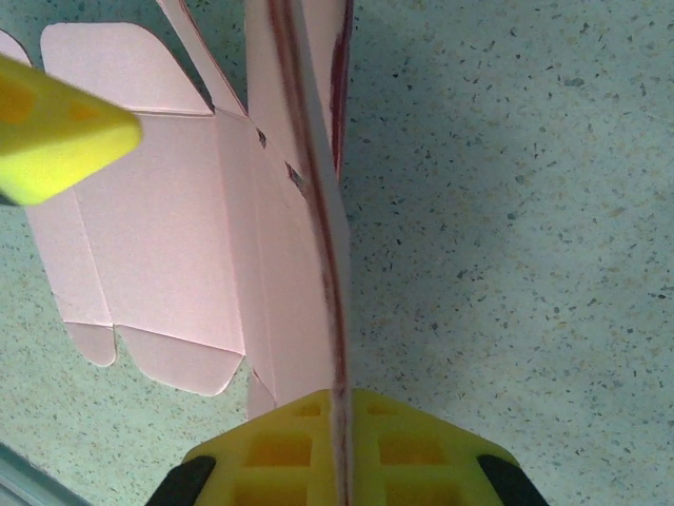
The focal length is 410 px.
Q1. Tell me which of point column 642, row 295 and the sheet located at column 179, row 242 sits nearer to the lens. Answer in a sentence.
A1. Of point column 642, row 295 and the sheet located at column 179, row 242, the camera is closer to point column 642, row 295.

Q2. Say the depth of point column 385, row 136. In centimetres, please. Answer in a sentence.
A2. The camera sees point column 385, row 136 at a depth of 20.0 centimetres.

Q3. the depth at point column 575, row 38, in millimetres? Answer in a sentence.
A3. Along the camera's viewing axis, point column 575, row 38 is 169 millimetres out.

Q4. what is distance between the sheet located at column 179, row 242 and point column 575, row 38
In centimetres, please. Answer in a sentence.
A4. The distance separating the sheet located at column 179, row 242 and point column 575, row 38 is roughly 22.2 centimetres.

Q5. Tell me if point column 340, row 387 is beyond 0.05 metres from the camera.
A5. Yes

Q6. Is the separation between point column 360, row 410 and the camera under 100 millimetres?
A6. Yes

